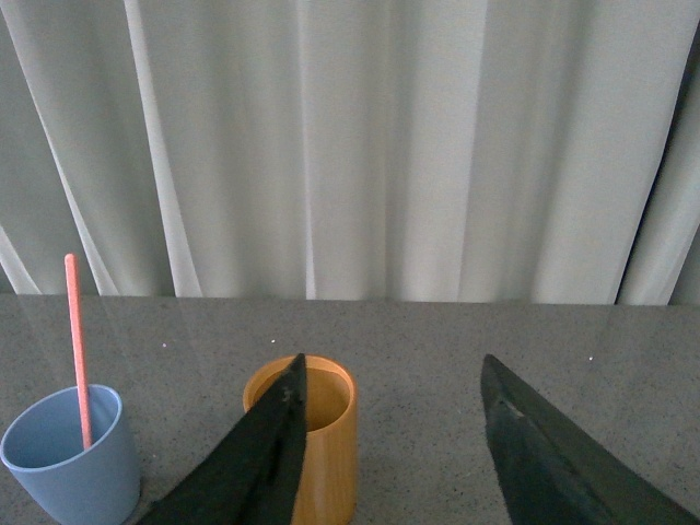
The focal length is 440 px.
Question: Does the camera see pixel [384, 429] from a shorter distance than pixel [114, 269]?
Answer: yes

Question: Estimate how far from the lens pixel [493, 107] is. Measure in cm.
Answer: 49 cm

Question: depth of pixel [104, 459]
Measure in cm.
Answer: 31 cm

Question: From where this photo was taken, how far away is pixel [284, 85]? Measure in cm.
Answer: 53 cm

Question: Quick check: how far is pixel [493, 107] from pixel [384, 429]? Measure in cm.
Answer: 37 cm

Question: I'd like the distance from the camera to pixel [668, 37]. Measure in cm.
Answer: 46 cm

